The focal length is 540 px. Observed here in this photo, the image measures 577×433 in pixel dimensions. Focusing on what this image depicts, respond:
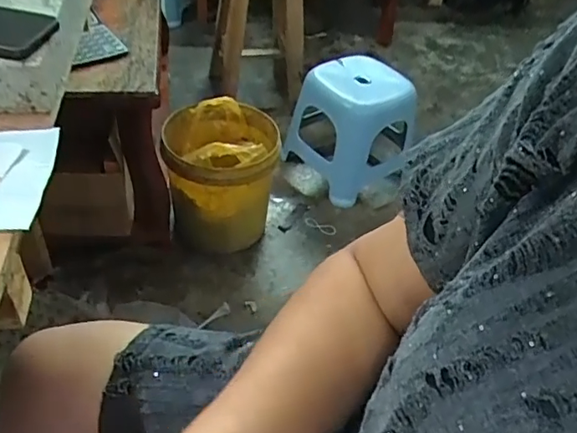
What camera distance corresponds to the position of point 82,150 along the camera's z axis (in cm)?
104.4

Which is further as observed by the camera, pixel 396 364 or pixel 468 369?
pixel 396 364

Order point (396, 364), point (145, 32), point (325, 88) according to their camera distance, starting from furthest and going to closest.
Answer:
point (325, 88)
point (145, 32)
point (396, 364)

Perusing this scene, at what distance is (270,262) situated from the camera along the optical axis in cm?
134.5

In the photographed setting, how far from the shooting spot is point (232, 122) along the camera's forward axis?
132.4 cm

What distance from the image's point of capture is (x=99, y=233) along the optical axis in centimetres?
128.5

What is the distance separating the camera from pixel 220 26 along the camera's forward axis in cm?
219.2

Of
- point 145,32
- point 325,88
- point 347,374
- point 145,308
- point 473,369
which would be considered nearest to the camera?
point 473,369

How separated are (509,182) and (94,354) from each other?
0.469 m

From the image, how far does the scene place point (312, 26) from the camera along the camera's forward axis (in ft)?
7.072

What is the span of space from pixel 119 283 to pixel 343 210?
65.2cm

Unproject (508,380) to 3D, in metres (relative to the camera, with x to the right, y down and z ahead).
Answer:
(0.079, 0.059, 0.195)

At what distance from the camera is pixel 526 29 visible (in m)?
2.586

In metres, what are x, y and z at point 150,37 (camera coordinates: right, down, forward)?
(-0.272, -0.353, 1.062)

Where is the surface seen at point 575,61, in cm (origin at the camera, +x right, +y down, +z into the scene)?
(11.3, -6.1, 21.2)

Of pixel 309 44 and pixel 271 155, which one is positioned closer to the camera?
pixel 271 155

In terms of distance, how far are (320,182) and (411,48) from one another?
114.7 centimetres

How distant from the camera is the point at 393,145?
1.540 meters

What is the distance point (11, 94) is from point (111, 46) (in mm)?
610

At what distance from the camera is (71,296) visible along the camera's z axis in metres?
1.224

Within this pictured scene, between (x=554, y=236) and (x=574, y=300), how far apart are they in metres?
0.023

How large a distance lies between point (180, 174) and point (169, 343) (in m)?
0.685

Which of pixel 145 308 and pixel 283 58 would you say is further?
pixel 283 58
